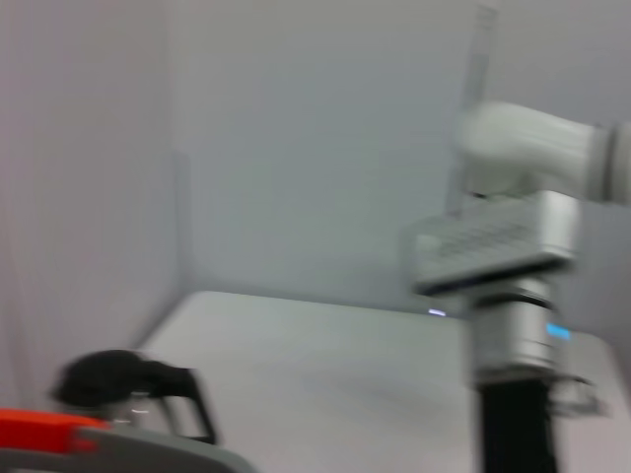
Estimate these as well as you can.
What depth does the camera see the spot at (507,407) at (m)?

Around 0.363 meters.

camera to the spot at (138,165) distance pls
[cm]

Around 70.9 centimeters.

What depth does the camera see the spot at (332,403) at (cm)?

Around 66.5 centimeters.

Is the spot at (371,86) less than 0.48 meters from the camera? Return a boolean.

False

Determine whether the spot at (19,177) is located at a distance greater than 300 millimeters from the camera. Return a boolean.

True

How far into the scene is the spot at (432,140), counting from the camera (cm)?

Around 76.4 centimeters.

